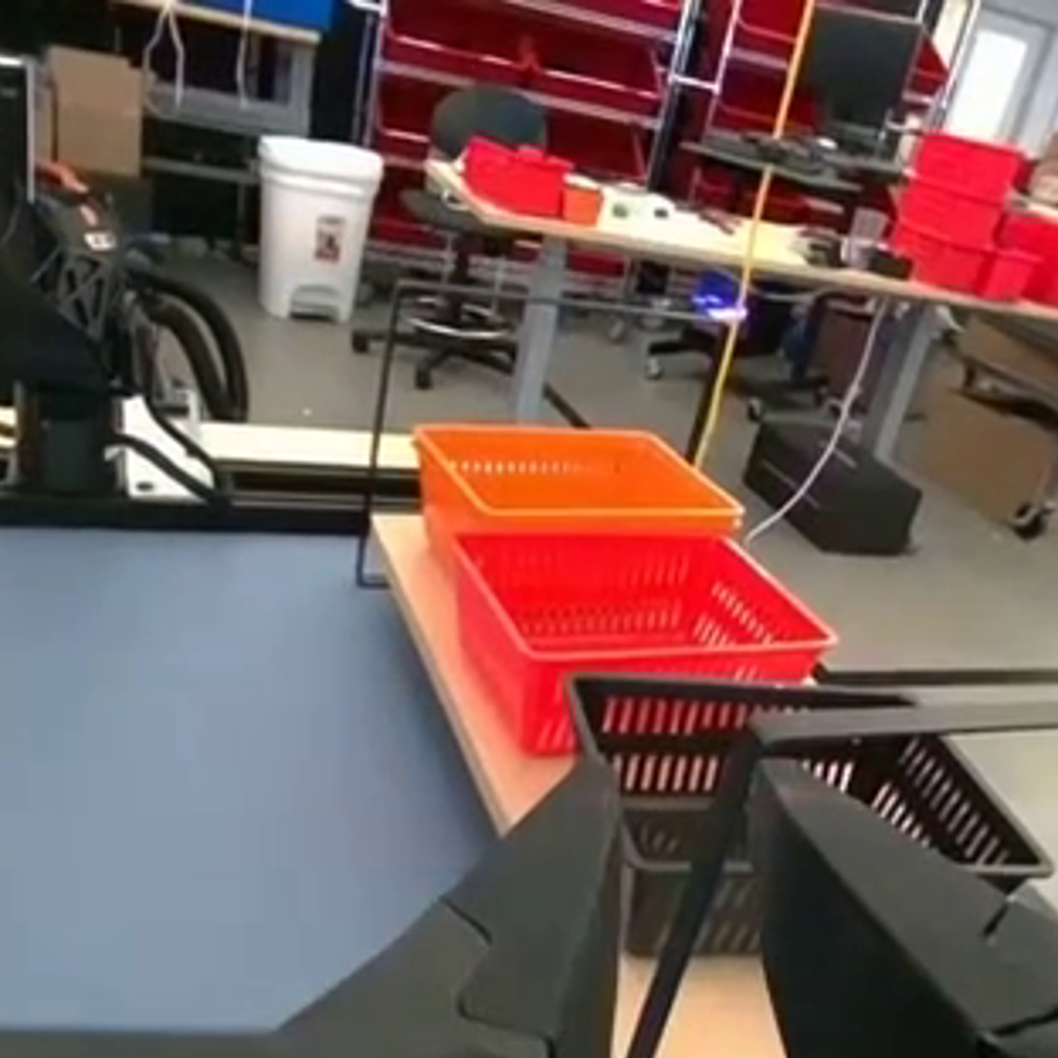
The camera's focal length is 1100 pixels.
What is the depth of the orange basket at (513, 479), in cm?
59.8
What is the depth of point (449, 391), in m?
3.294
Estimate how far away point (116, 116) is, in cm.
311.0
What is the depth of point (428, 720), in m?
0.540
